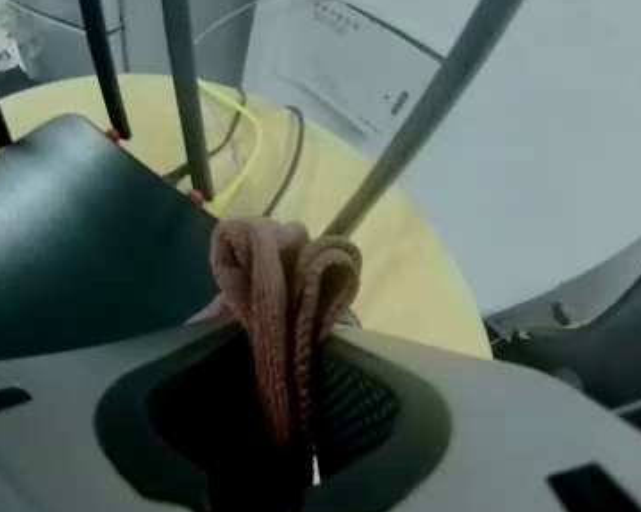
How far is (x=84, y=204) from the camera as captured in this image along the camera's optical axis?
0.356ft

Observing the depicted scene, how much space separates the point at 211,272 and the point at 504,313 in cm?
75.2

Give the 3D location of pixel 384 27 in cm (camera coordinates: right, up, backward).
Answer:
(11.7, 35.1, -32.6)

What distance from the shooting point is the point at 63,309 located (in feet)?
0.299

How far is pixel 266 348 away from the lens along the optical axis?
0.297 feet

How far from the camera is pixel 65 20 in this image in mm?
219

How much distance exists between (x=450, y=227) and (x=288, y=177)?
472mm

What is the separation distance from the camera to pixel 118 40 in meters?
0.279

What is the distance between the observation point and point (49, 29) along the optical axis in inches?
9.21

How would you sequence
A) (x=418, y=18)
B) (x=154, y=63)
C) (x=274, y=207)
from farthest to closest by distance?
(x=154, y=63), (x=418, y=18), (x=274, y=207)

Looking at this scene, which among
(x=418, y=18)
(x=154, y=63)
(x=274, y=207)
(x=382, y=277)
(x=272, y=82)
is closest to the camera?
(x=274, y=207)

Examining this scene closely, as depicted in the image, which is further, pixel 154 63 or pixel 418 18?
pixel 154 63

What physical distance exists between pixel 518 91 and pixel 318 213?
1.246 feet

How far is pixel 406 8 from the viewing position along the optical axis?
29.9cm

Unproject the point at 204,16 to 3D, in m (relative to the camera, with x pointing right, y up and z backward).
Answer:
(-0.266, 0.557, -0.430)

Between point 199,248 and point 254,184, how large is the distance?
0.101 m

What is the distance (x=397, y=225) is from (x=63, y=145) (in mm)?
274

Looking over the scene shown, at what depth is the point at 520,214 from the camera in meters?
0.461

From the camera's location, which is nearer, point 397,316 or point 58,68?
point 397,316

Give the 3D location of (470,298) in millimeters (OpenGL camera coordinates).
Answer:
(144, -46, -256)

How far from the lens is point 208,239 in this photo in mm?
132

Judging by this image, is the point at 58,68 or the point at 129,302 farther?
the point at 58,68

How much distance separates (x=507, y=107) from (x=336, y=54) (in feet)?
1.008
